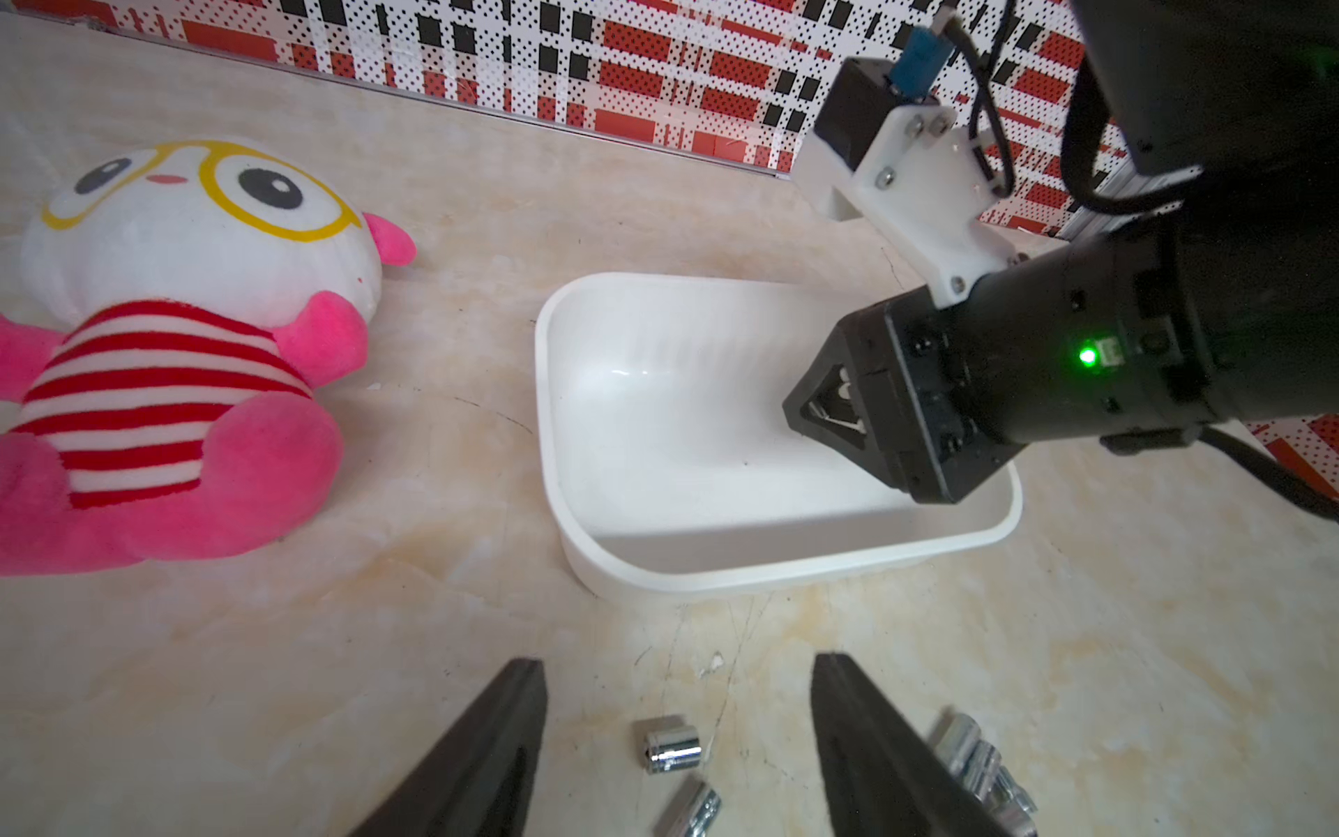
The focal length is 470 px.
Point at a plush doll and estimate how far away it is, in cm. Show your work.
Location: (202, 259)
Edges: (207, 140), (207, 557)
Span in pixels = 557 − 140 = 417 px
Real span ≈ 16.1 cm
Distance from the camera = focal length × real span ÷ span in pixels = 470 × 16.1 ÷ 417 = 18.1 cm
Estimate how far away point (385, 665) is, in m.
0.19
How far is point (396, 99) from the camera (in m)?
0.42
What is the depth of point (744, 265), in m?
0.42
